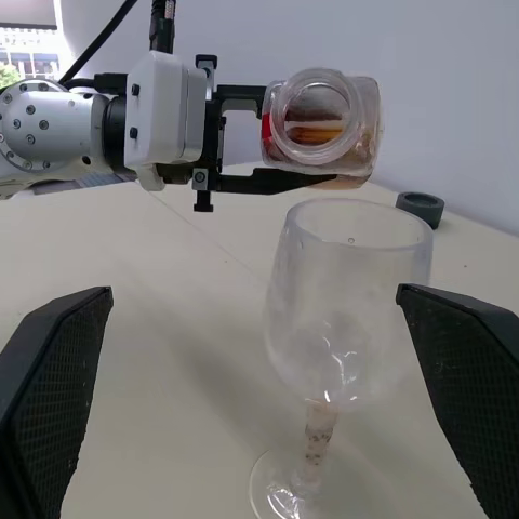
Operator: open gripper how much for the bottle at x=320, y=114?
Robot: Just about 2.2 in.
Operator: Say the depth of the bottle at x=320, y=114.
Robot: Its depth is about 7.6 in.
